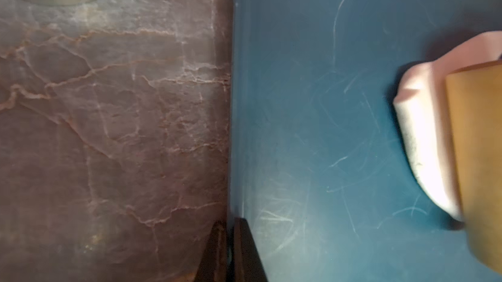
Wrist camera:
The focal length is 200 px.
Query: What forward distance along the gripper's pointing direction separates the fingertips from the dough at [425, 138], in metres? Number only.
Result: 0.03
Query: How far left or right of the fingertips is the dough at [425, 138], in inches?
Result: right 4
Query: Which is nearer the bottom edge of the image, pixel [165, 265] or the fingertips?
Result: pixel [165, 265]
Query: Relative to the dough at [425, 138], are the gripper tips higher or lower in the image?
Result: lower
